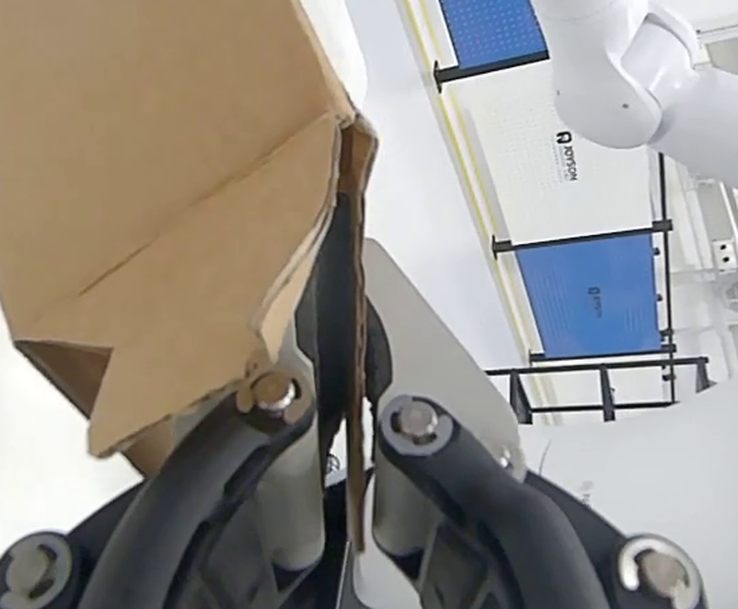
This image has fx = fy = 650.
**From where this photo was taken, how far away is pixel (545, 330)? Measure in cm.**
I'd estimate 431.5 cm.

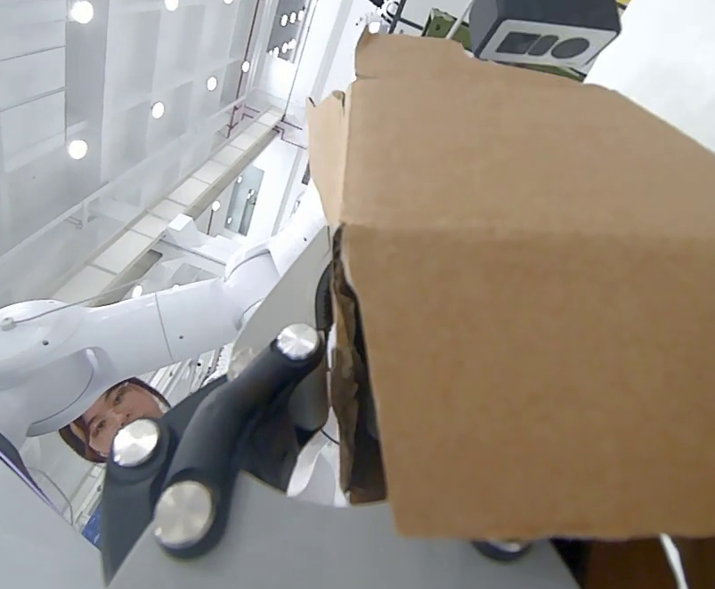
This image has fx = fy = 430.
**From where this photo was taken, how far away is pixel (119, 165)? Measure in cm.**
I'd estimate 490.1 cm.

